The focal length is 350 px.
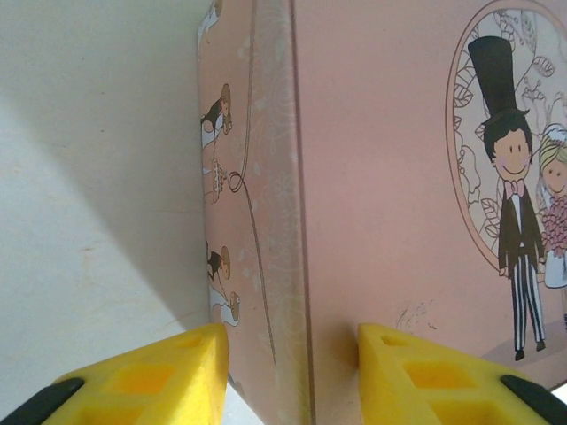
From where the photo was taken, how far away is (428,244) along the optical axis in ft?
0.374

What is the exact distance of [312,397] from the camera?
89 mm

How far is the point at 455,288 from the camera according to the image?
0.121m

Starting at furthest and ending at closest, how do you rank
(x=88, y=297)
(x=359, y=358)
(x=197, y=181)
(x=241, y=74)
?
1. (x=197, y=181)
2. (x=88, y=297)
3. (x=241, y=74)
4. (x=359, y=358)

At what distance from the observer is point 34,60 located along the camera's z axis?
0.405 feet

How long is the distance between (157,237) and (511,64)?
16.2cm

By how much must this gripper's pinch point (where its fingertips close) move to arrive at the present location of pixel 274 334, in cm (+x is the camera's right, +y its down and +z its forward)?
(-0.4, 0.0, 0.6)

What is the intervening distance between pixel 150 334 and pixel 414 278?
0.106 m

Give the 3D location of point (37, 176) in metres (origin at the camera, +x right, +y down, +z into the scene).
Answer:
(-0.088, -0.013, 0.123)

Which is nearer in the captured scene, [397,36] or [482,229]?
[397,36]

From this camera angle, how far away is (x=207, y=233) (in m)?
0.154

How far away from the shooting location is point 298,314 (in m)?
0.088

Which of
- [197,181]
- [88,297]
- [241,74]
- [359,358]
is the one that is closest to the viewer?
[359,358]

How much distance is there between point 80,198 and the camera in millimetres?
130

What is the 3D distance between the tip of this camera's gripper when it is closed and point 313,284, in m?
0.018

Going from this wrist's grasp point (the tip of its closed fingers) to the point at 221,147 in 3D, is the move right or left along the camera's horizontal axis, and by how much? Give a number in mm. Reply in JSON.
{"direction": "left", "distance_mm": 25}

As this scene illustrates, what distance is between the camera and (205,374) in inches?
2.82

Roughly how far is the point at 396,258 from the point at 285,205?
0.041 metres

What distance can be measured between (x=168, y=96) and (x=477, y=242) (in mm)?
139

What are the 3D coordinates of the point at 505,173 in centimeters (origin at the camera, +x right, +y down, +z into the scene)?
(8.9, -1.5, 13.9)

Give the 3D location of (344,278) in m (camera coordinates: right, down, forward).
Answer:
(0.016, 0.018, 0.095)

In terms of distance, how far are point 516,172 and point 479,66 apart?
0.151 feet

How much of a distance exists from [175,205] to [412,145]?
0.324ft

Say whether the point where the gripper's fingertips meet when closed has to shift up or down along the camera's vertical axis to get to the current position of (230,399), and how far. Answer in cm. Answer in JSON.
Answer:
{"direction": "down", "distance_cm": 5.4}

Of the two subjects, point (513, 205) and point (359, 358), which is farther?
point (513, 205)

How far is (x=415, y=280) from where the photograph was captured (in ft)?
0.361
